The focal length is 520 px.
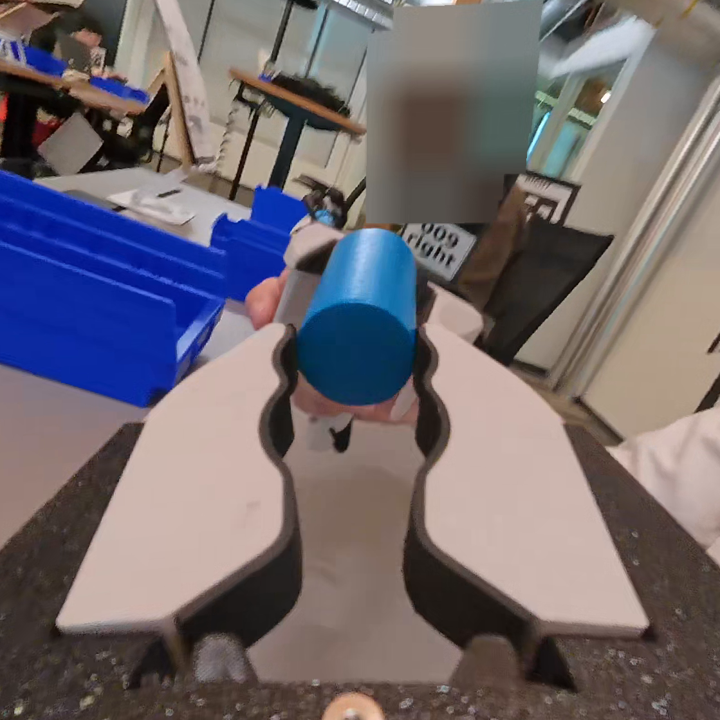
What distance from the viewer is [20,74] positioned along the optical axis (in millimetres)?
2790

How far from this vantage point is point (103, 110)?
161.01 inches

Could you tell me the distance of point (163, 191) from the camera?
1511 millimetres

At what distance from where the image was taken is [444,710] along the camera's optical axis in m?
0.049

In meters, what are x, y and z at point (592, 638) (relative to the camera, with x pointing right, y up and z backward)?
(0.027, -0.033, -0.060)

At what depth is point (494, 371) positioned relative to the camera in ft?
0.349

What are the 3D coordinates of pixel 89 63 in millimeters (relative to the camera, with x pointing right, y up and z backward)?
(-2236, 2439, -4331)

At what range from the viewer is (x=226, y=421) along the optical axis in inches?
3.64

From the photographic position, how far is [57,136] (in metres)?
3.799

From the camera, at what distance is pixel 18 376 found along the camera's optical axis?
16.08 inches

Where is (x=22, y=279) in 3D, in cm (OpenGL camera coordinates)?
(-24.7, 5.8, -37.9)

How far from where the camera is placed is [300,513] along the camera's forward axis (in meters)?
0.385
